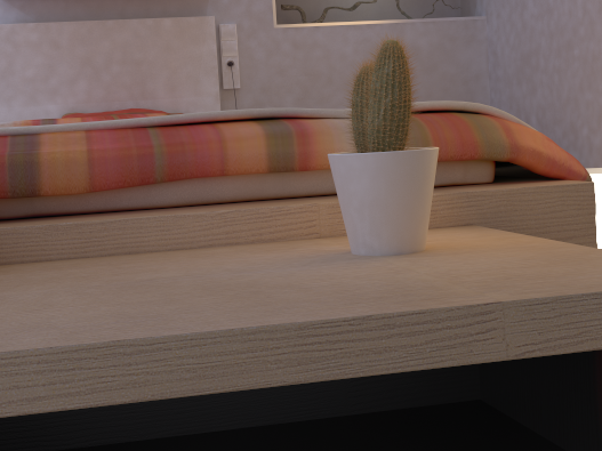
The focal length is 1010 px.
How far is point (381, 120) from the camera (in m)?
1.244
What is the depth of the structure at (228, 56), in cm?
453.2
